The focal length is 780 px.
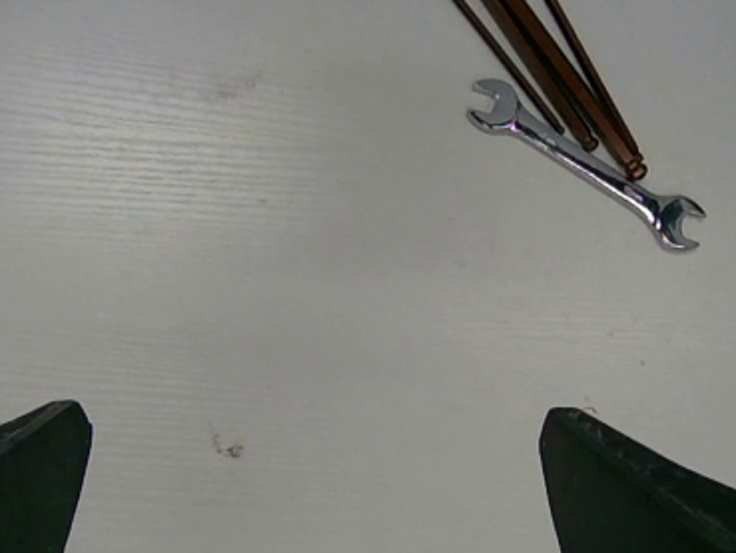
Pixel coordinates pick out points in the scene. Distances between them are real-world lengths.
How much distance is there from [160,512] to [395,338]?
0.487 ft

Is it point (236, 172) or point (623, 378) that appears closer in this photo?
point (236, 172)

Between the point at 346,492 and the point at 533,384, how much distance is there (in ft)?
0.384

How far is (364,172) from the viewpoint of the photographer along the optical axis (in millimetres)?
420

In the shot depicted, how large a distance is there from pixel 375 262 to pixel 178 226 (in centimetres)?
10.4

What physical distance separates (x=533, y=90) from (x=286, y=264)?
0.555 feet

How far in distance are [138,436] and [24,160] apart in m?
0.148

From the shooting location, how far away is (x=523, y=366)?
0.423 metres

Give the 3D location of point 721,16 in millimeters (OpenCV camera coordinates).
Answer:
(208, -153, 476)

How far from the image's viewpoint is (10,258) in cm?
37.8

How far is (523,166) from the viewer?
0.438 m

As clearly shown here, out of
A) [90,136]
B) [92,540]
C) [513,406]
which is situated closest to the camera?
[92,540]

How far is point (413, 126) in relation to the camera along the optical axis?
42.8cm

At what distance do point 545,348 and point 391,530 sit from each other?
0.128 m

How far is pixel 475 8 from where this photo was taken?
444 mm

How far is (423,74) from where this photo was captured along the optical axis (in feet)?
1.422

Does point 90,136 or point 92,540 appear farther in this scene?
point 90,136

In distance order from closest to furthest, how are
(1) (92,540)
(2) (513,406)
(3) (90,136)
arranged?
(1) (92,540) < (3) (90,136) < (2) (513,406)

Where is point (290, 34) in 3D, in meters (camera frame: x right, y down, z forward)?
(-0.042, -0.127, 0.421)

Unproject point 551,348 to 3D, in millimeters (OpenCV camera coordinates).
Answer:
(100, 40, 428)

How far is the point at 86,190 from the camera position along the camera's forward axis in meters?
0.390

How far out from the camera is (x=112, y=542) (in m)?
0.370

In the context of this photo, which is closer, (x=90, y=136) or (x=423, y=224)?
(x=90, y=136)
